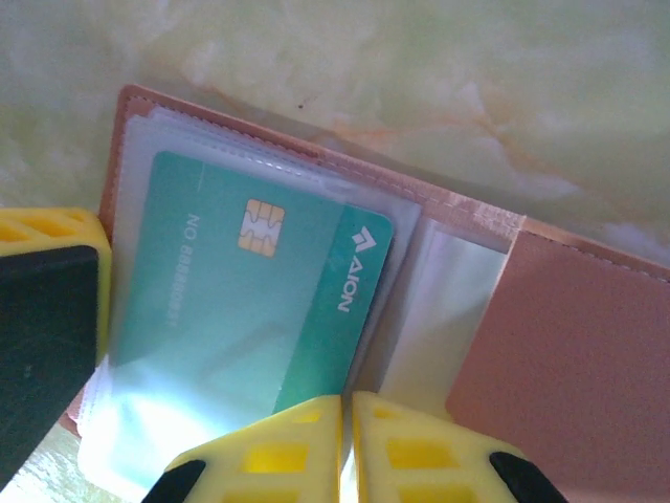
Q: For a 10cm opening, is the teal credit card narrow enough?
A) No
B) Yes
A: B
Q: what depth is the card holder @ (545, 261) at
A) 12.3cm
B) 19.2cm
C) 7.9cm
D) 5.1cm
A: C
Q: Give an estimate of the distance between the teal credit card @ (257, 271) and the card holder @ (545, 261).
A) 6.0cm
B) 2.9cm
C) 12.6cm
A: A
